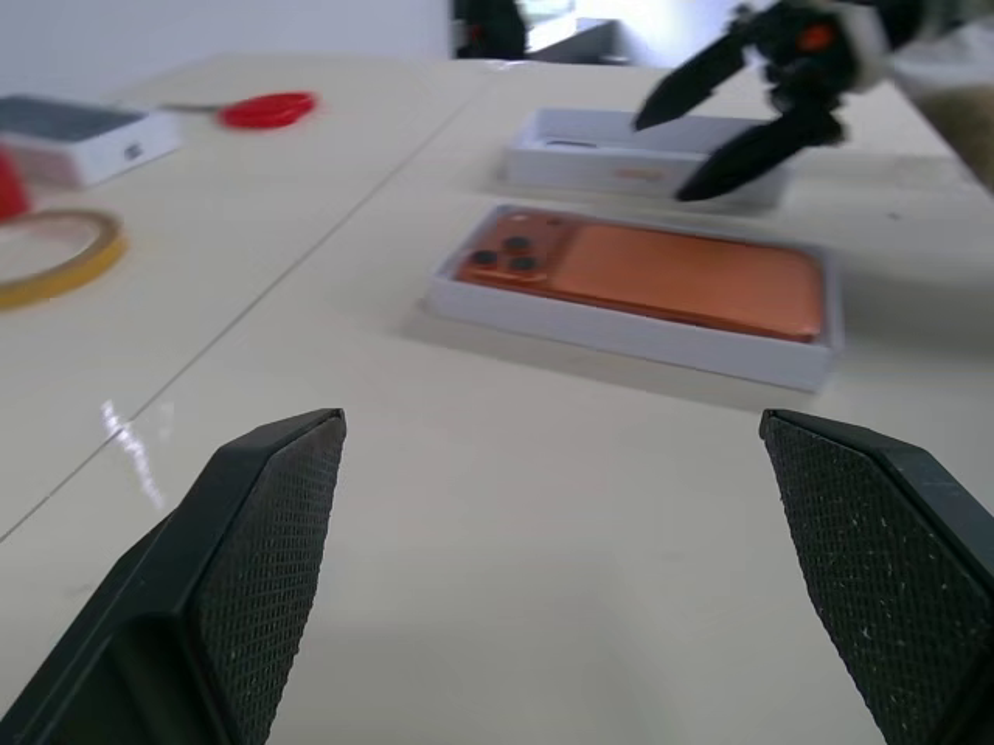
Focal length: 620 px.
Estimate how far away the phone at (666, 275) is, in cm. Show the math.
Actual size: about 15.9 cm
Edges: (472, 245), (822, 299)
Apparent size = sqrt((822 - 472)^2 + (299 - 245)^2) = 354 px
Distance = focal length * actual size / apparent size = 620 * 15.9 / 354 = 27.8 cm
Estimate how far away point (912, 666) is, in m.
0.07
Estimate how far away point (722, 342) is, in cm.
24.5
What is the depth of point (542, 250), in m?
0.29
